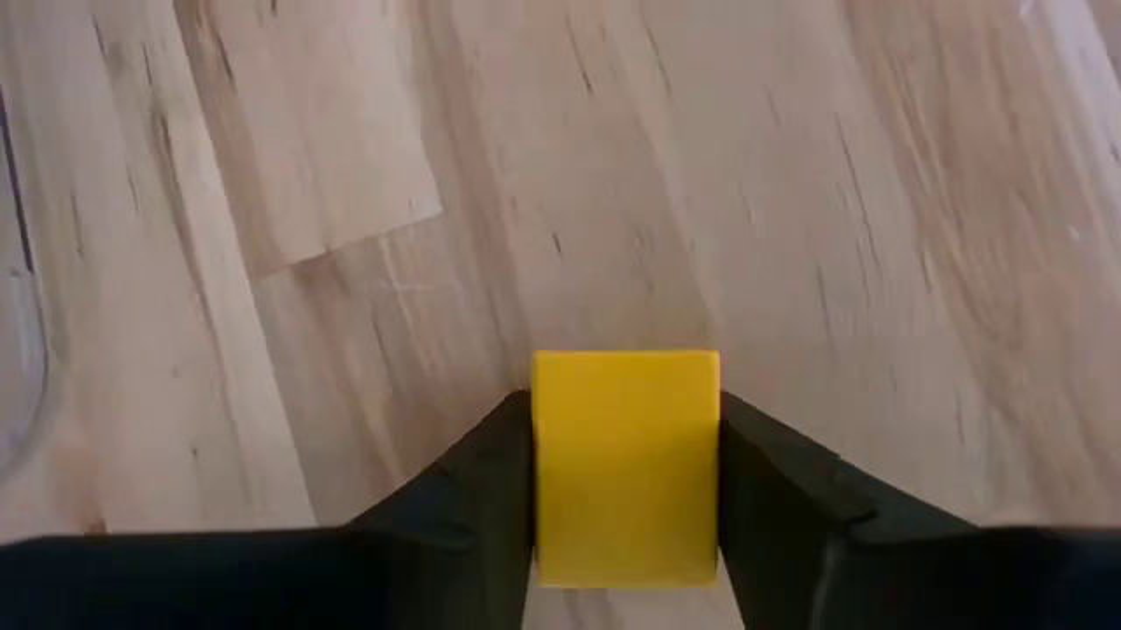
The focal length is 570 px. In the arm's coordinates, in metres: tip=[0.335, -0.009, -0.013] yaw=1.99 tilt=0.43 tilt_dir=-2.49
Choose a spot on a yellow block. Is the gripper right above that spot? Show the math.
Yellow block: at (626, 464)
Spot straight below the gripper: (628, 413)
Error right in the image ≈ 0.000 m
Error up in the image ≈ -0.005 m
Image right, in the arm's axes = (cos(yaw), sin(yaw)) = (cos(1.99), sin(1.99)) = (-0.407, 0.913)
Image up, in the arm's axes = (-sin(yaw), cos(yaw)) = (-0.913, -0.407)
Move = error right × image right + error up × image up = 0.000 × (-0.407, 0.913) + (-0.005) × (-0.913, -0.407) = (0.005, 0.002) m
Target = tip + move = (0.335, -0.009) + (0.005, 0.002) = (0.340, -0.007) m
Length of the move = √(0.005² + 0.002²) = 0.005 m
Lined up (within 0.02 m)? 0.005 < 0.02, so yes
